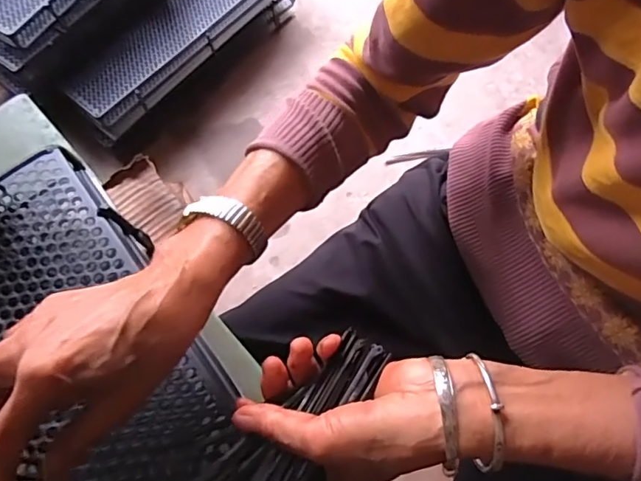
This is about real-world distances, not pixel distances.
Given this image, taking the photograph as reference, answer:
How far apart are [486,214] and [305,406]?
22.2 cm

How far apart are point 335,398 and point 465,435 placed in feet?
0.27

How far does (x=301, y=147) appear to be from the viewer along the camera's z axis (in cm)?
35.6

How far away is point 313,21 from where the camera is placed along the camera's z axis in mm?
1437

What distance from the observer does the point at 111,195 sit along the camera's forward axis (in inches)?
20.93

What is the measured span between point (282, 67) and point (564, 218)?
1.15m

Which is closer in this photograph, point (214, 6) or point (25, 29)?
point (25, 29)

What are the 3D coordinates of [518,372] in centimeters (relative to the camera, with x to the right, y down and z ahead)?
(11.0, 7.3, 28.0)

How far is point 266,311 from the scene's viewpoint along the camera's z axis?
557mm

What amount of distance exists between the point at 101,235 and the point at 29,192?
0.08 meters

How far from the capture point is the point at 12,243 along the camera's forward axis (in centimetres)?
43.5

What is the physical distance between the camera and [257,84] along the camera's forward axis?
134.1 centimetres

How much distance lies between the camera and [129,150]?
1.25m

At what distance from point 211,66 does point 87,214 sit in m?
1.03

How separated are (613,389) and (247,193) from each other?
24.4 centimetres

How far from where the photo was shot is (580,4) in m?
0.23

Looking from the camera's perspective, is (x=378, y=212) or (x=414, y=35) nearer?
(x=414, y=35)

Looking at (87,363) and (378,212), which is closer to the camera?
(87,363)

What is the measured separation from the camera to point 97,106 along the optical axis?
1128mm

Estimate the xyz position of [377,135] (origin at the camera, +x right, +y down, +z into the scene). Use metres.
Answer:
(0.045, -0.082, 0.403)

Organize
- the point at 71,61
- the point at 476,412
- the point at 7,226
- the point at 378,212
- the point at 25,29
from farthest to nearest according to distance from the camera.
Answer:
1. the point at 71,61
2. the point at 25,29
3. the point at 378,212
4. the point at 7,226
5. the point at 476,412

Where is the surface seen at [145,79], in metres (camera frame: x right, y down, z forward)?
(-0.371, -0.347, 1.152)

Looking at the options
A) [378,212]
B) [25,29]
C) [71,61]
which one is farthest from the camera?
[71,61]
